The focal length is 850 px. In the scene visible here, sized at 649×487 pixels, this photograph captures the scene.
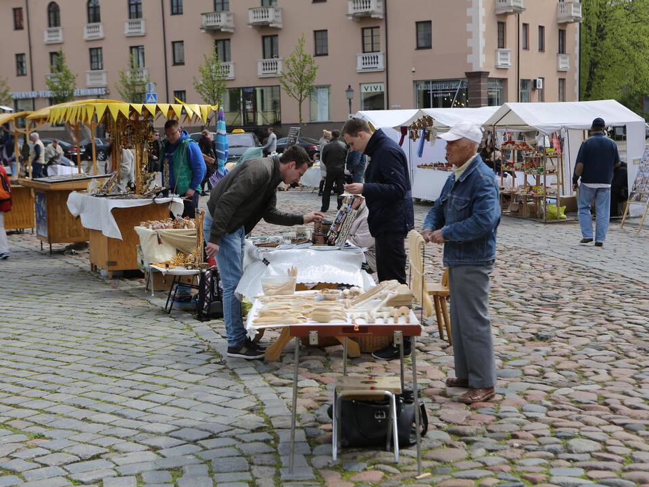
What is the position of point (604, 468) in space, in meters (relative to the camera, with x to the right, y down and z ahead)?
(1.51, 1.21, 4.62)

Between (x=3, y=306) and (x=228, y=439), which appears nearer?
(x=228, y=439)

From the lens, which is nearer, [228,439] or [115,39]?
[228,439]

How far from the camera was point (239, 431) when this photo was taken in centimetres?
536

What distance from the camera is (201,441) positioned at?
17.0ft

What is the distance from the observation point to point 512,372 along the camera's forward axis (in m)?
6.58

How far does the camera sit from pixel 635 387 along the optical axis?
611cm

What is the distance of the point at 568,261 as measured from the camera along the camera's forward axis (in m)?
12.1

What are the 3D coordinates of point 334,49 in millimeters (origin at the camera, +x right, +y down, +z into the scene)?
(595, -11078, 48484)

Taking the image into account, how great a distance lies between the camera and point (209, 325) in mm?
8483

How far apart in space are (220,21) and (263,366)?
1815 inches

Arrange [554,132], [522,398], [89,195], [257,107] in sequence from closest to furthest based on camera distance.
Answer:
[522,398] < [89,195] < [554,132] < [257,107]

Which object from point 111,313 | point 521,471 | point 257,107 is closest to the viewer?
point 521,471

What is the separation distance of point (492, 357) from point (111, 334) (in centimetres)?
398

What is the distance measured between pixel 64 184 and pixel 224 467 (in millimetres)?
9533

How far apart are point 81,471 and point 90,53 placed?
2146 inches

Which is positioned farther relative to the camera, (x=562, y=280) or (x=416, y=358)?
(x=562, y=280)

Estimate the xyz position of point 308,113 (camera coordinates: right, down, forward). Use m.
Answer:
(-0.93, -7.62, 49.77)

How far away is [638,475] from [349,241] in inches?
167

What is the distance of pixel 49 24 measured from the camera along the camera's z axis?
56.5 metres

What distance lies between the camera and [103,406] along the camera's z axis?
5929 mm

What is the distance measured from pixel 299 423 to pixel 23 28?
57775 mm

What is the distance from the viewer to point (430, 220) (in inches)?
241
